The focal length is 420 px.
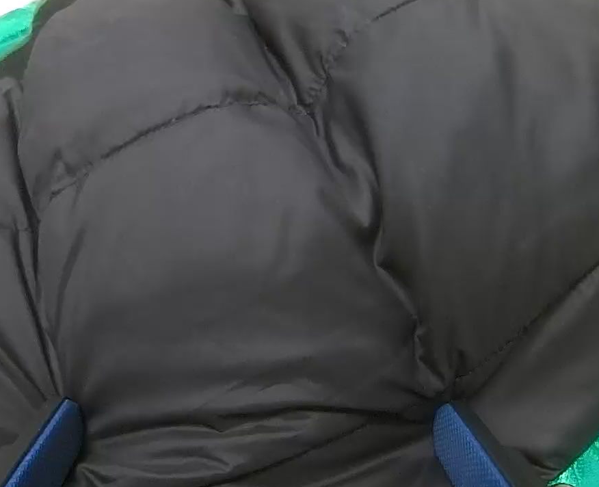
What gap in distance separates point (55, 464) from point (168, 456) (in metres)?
0.030

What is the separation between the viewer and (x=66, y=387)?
0.347 ft

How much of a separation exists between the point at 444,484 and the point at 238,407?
0.060 meters

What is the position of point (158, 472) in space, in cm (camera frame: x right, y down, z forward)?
(-3.5, 5.8, 9.2)

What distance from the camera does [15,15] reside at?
0.618 metres

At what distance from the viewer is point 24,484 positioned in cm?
6.8

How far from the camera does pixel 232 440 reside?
3.79 inches

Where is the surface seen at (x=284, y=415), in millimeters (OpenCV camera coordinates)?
(-3, 43, 100)

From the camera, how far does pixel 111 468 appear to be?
0.092 meters

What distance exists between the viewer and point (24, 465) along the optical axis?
0.231 feet

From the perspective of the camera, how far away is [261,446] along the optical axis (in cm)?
9.6

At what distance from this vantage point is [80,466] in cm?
9.2

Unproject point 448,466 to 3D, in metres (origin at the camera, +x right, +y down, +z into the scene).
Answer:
(0.041, 0.058, 0.097)

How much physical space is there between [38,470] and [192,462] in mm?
39

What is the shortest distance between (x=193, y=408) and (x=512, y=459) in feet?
0.262

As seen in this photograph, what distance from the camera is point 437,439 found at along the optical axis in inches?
4.10
